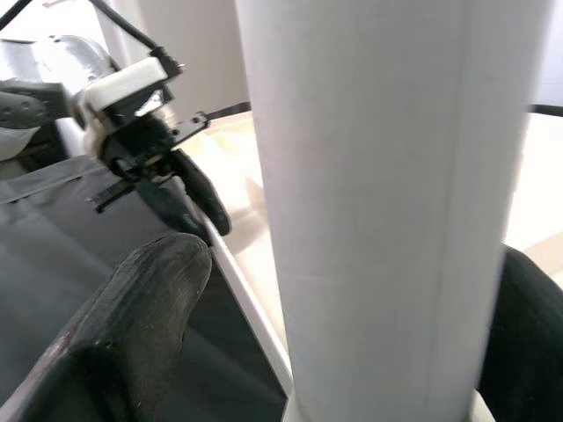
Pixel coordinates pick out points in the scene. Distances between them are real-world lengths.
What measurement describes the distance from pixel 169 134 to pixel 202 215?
6.1 cm

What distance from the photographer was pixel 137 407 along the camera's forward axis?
0.062 m

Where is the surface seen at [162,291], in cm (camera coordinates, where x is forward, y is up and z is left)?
(7.0, -1.7, 2.3)

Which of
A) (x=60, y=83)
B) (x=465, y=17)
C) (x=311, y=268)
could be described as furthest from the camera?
(x=60, y=83)

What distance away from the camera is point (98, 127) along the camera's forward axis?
0.700 ft

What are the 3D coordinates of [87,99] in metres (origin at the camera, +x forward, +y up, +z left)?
(0.200, 0.060, 0.109)

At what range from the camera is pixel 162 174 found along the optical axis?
0.266 metres

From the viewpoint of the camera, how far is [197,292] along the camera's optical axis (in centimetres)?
8.9

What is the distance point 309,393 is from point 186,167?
215 millimetres

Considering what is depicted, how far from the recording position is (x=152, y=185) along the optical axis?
0.258 meters

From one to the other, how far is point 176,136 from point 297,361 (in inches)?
9.54

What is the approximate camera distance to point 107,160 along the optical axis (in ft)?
0.790

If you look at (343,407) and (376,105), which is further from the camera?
(343,407)

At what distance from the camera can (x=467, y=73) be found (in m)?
0.035

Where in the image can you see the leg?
(369,202)

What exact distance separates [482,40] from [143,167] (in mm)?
241

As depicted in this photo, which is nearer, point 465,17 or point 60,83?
point 465,17

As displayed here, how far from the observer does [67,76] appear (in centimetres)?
24.1
